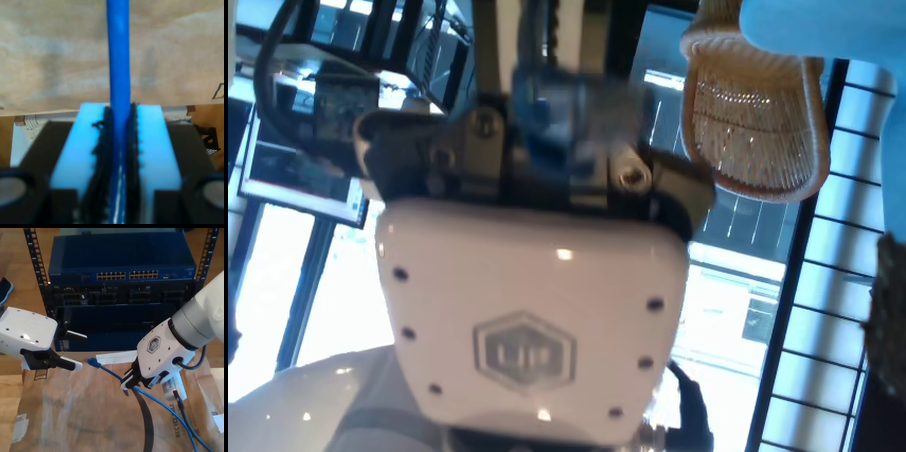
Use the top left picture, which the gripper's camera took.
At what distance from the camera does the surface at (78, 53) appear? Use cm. 31.0 centimeters from the camera.
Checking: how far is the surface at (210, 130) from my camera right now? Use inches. It's roughly 97.0 inches from the lens.
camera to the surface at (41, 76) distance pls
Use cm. Its depth is about 33.2 centimeters.
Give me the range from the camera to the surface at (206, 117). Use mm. Roughly 2296 millimeters from the viewpoint.
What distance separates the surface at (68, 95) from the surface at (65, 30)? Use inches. That's roughly 3.7 inches.
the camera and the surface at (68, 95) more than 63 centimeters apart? Nope.
